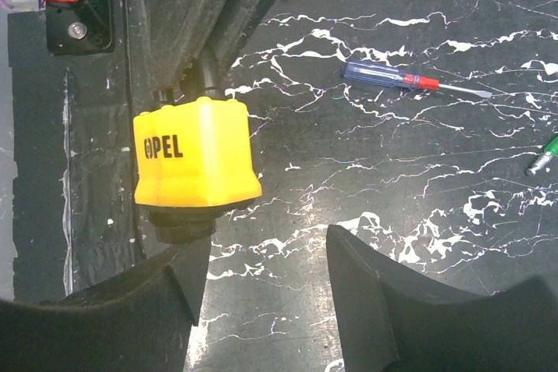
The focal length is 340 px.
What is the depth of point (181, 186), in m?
0.110
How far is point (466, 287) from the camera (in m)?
0.345
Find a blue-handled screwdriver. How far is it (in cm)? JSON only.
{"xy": [367, 72], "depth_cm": 36.3}
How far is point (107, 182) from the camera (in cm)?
35.1
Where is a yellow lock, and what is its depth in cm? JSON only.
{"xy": [193, 149], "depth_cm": 10.7}
